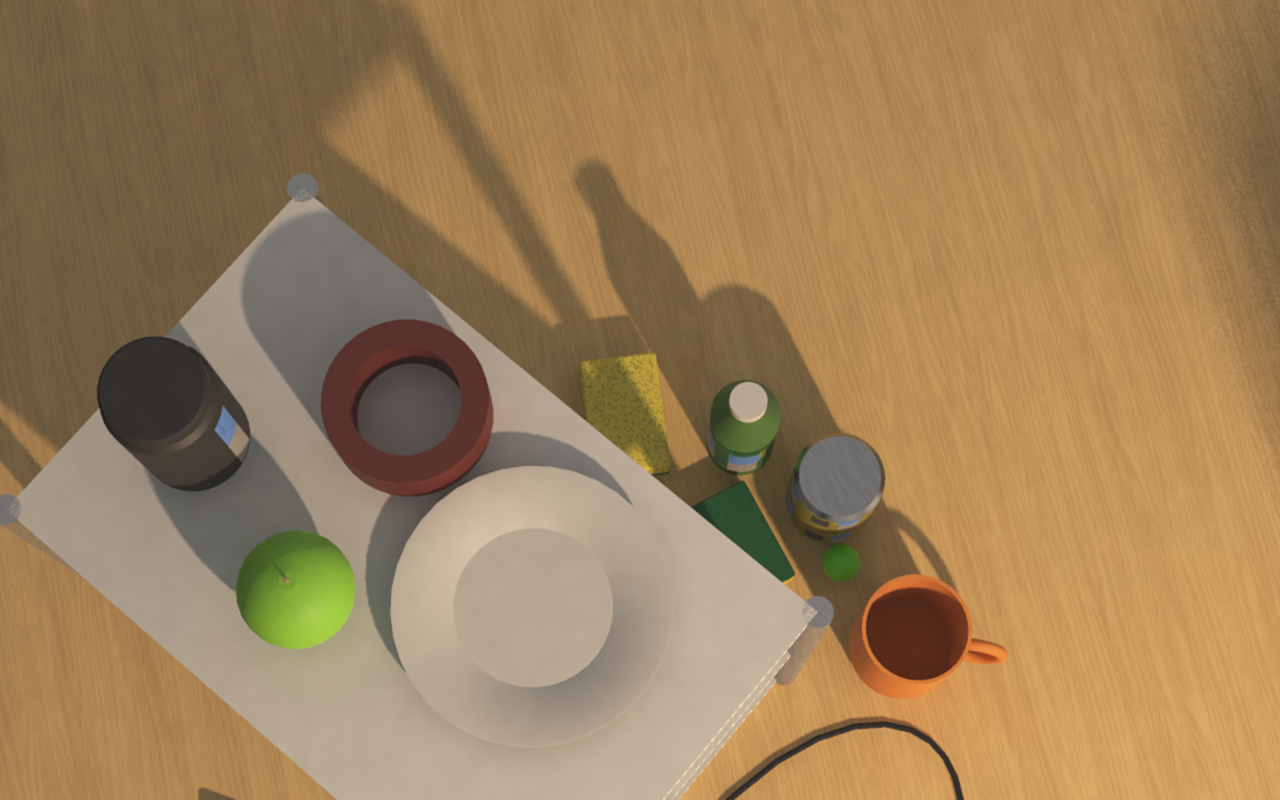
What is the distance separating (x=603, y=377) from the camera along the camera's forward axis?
1882mm

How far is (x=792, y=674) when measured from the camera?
1.773 metres

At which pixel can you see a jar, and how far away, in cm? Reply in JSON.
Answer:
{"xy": [173, 413], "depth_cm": 138.4}

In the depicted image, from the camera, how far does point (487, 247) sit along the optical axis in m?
1.940

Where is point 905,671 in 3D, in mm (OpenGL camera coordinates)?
(222, -227, -1849)

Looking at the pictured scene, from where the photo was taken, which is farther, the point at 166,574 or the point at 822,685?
the point at 822,685

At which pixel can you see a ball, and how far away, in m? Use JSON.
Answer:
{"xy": [841, 562], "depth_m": 1.843}

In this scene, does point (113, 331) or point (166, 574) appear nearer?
point (166, 574)

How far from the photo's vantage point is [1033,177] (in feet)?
6.415

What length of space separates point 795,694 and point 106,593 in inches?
24.12

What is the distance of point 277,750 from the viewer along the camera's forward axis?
6.029 ft

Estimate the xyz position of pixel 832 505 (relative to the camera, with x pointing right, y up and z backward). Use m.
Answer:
(0.155, -0.085, -1.775)

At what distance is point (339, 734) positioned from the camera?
148.2 cm

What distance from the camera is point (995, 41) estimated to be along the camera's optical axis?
1.985 metres

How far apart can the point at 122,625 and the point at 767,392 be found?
0.579 meters

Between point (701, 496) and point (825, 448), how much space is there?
0.148 metres

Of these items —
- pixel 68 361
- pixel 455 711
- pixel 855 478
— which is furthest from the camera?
pixel 68 361

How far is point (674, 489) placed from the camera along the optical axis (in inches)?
74.39

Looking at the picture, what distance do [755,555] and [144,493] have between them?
21.77 inches
